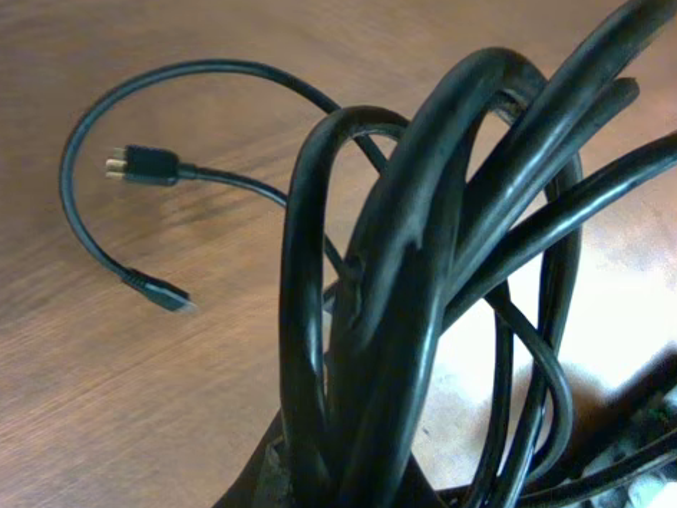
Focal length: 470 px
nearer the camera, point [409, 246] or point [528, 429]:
Point [409, 246].
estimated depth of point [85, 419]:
30 cm.
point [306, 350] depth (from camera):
8 cm.
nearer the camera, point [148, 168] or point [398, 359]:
Point [398, 359].
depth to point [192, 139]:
33 cm.
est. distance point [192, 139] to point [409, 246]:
29 cm.
